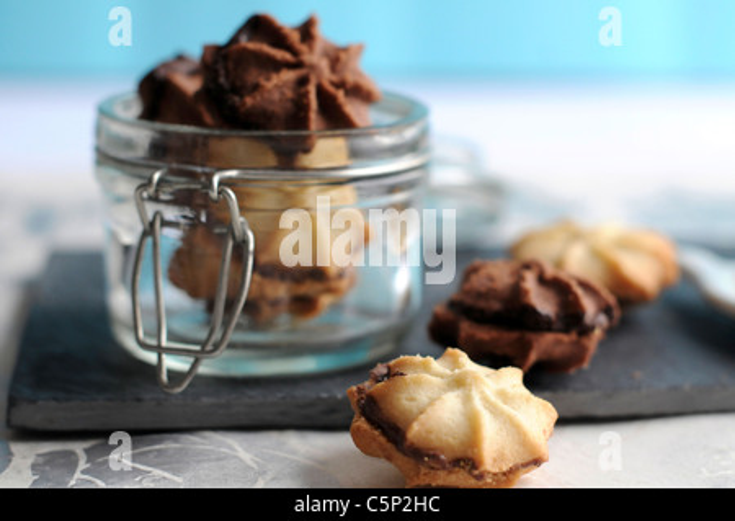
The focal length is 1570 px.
The span of the glass jar at (260,240) from edge to edge is nine centimetres.
In camera coordinates, the jar rim at (387,102) has a depth of forty-eight centimetres.
The real width of the metal clasp at (224,273) is roughly three centimetres.
The maximum extent of the chocolate cookie at (525,316) is roughly five centimetres.
